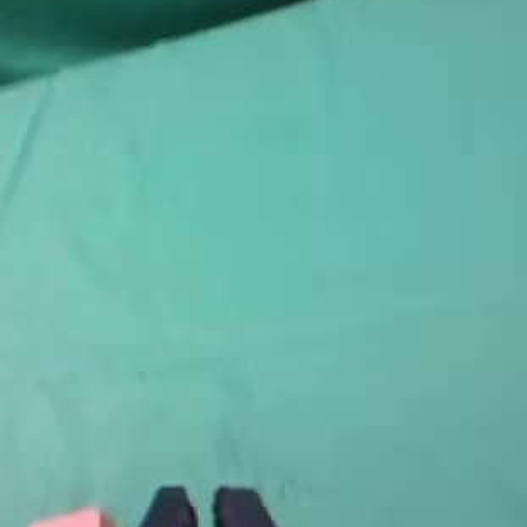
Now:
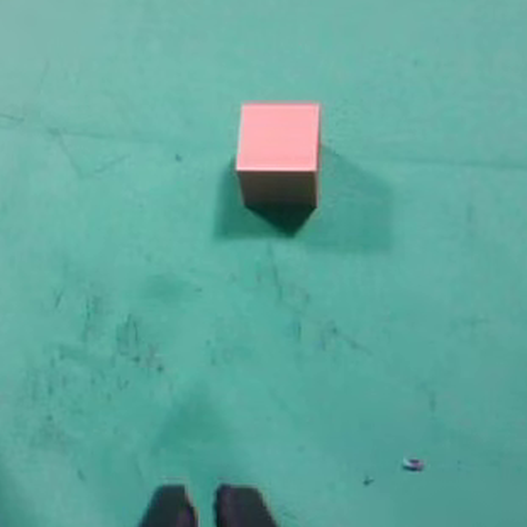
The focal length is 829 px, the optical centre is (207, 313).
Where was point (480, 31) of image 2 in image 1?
[408, 138]
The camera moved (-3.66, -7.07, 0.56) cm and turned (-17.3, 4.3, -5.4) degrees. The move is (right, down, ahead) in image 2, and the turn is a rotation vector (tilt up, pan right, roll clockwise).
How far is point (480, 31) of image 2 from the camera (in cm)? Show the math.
Same point in image 1: (408, 138)
Lens distortion: small
Corrected for the turn = (408, 138) rotated by (17.3, -4.3, 5.4) degrees = (392, -125)
Parallax in y = -125 - 31 = -156 px
Pixels from centre = -125 - 313 = -438 px
Depth = (focal length * move down - pixels from centre * move ahead) / parallax = (829 * (-7.07) - (-438) * 0.56) / (-156) = (-5861.03 - (-245.28)) / (-156) = -5615.75 / (-156) = 36.0 cm
